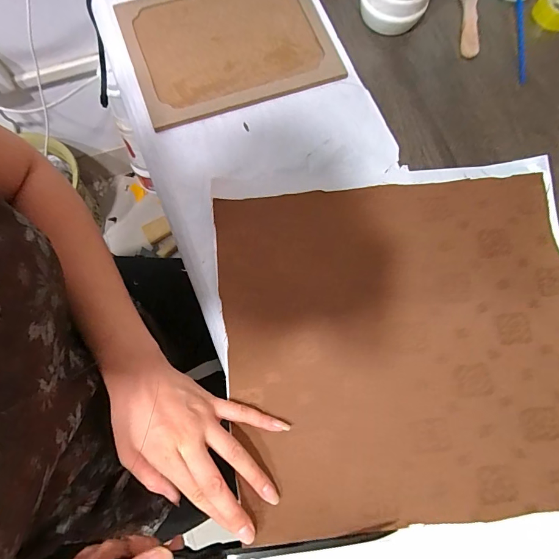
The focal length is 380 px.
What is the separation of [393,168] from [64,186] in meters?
0.338

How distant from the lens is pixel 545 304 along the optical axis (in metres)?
0.386

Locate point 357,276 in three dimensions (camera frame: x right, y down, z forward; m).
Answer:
(0.080, -0.002, 0.388)

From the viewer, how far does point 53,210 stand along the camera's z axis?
0.347m

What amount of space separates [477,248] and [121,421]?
383 mm

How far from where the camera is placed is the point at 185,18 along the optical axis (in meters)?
0.461

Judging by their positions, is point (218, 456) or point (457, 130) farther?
point (457, 130)

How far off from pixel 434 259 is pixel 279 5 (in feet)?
1.170

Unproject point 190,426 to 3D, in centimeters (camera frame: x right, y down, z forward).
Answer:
(-7.3, 12.2, 30.3)

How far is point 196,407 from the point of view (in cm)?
31.9

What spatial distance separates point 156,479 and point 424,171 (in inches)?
16.08

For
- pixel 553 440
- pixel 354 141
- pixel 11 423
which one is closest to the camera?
pixel 11 423

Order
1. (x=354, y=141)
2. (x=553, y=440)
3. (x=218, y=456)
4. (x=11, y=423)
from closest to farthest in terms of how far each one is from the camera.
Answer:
(x=11, y=423)
(x=218, y=456)
(x=553, y=440)
(x=354, y=141)

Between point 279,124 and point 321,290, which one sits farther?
point 279,124

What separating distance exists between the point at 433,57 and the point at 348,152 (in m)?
0.172

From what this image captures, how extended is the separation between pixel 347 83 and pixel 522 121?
7.91 inches

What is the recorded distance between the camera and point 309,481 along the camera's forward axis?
32.2cm

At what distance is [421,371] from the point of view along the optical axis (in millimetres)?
358

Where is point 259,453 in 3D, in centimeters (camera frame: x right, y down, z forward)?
(-1.9, 15.7, 33.2)

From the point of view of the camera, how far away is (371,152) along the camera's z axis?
42.1 centimetres

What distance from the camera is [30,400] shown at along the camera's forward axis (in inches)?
9.40

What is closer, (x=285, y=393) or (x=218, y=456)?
(x=218, y=456)

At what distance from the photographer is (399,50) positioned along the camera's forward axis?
0.469 meters
